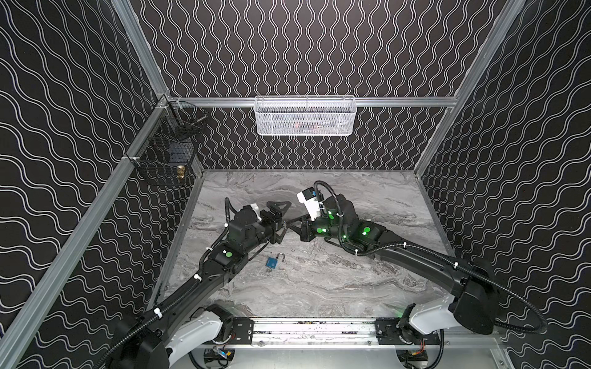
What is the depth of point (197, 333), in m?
0.555
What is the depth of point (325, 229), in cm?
62.4
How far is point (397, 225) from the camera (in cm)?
102.2
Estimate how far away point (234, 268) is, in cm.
56.6
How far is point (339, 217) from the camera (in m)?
0.557
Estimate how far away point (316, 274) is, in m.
0.880
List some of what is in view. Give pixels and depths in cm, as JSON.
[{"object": "blue padlock", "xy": [271, 263], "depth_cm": 90.2}, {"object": "aluminium base rail", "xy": [249, 333], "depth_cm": 75.1}, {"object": "black wire basket", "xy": [165, 156], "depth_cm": 94.5}, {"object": "white wire basket", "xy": [332, 118], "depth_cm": 95.8}]
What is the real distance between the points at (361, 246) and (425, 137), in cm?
82.3
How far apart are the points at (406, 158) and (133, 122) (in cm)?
120.4
